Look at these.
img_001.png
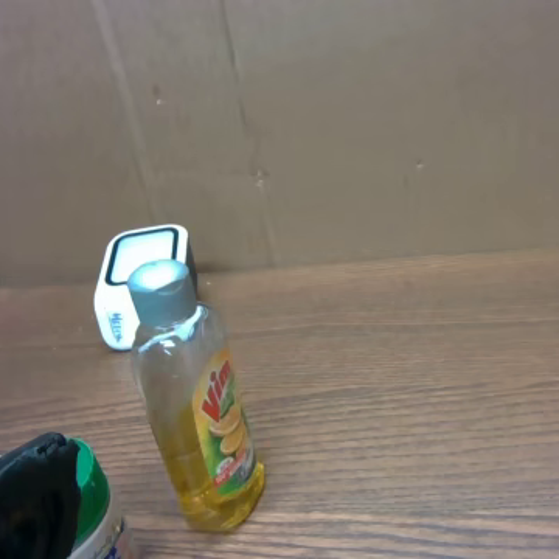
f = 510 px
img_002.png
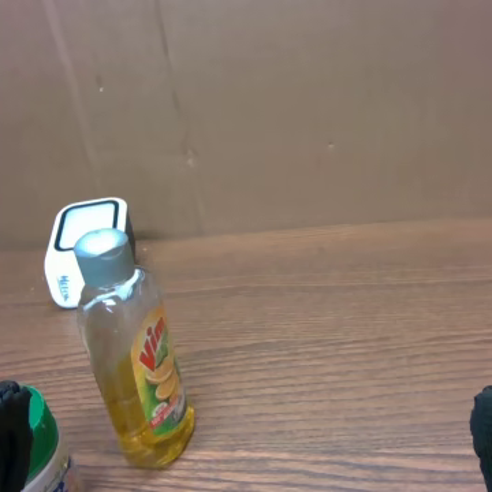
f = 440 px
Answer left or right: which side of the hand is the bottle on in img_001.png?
left

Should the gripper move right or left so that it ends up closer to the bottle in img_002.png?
left

